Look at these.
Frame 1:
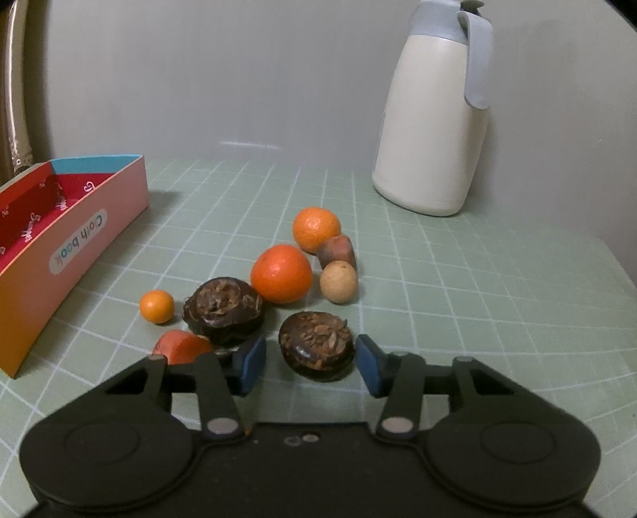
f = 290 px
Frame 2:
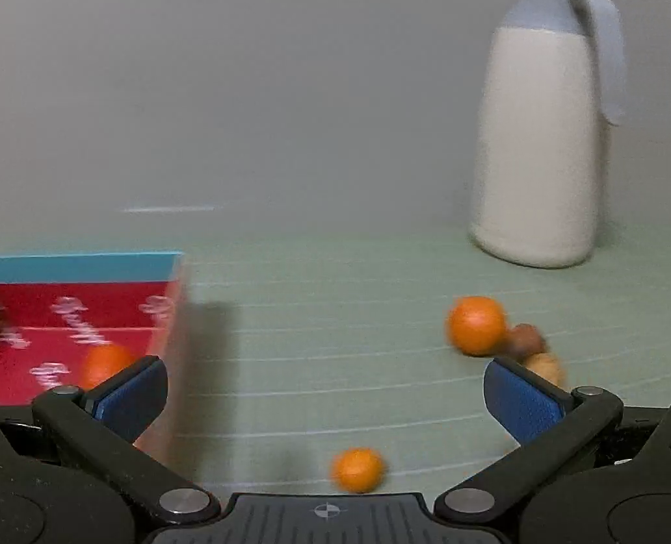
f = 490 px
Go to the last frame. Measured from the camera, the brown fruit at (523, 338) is 26.4 cm away.
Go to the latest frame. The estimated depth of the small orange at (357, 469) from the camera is 19.4 cm.
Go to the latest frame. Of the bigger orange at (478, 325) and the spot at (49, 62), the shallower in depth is the bigger orange at (478, 325).
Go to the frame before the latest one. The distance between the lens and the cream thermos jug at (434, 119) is 25.8 cm.
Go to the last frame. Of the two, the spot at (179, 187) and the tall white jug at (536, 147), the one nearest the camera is the tall white jug at (536, 147).
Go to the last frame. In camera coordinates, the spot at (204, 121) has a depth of 45.6 cm.
